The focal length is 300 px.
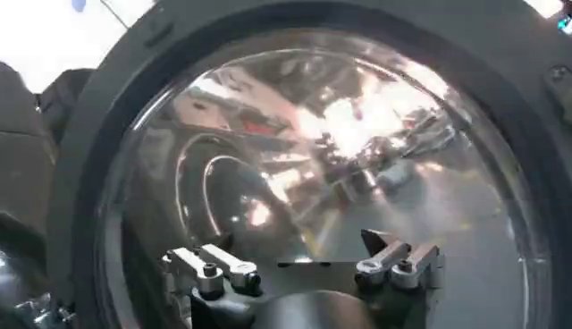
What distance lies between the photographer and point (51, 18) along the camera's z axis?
1.961 metres

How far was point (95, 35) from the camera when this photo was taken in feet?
7.079

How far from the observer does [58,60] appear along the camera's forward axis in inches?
76.42

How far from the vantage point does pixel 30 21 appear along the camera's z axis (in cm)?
186.9

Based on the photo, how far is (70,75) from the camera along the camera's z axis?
0.535m

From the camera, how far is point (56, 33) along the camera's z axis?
1967mm

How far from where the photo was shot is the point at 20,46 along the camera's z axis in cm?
180.2

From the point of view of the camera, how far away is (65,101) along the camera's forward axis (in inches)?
20.57

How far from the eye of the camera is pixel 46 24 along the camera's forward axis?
1.935 meters
